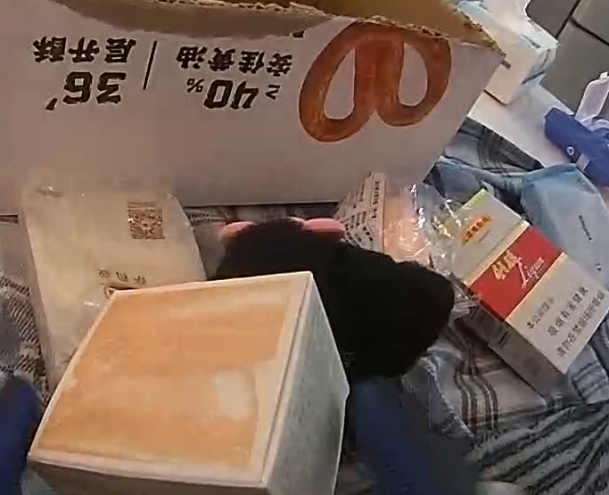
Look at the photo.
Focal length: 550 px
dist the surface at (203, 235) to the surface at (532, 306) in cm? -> 14.2 centimetres
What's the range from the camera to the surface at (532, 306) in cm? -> 22.3 centimetres
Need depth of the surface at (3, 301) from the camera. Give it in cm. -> 15.4 centimetres
